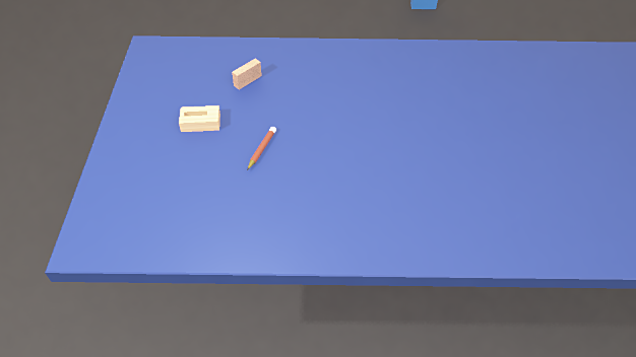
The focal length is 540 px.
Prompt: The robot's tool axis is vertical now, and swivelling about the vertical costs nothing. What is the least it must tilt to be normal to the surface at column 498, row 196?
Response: 0°.

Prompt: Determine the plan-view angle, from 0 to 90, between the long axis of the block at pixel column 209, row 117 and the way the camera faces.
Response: 84°.

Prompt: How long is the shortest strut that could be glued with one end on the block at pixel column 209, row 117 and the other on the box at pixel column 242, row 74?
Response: 2.8 in.

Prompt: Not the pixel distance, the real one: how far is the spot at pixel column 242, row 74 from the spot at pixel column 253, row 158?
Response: 7.4 in.

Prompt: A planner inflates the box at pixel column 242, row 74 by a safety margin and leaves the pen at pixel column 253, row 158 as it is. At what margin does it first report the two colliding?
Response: 4.8 in.

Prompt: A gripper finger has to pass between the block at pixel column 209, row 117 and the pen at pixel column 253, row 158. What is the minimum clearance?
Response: 3.2 in.

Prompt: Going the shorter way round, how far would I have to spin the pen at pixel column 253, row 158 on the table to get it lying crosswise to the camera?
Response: 68°.

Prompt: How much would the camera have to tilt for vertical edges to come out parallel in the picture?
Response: 52°.

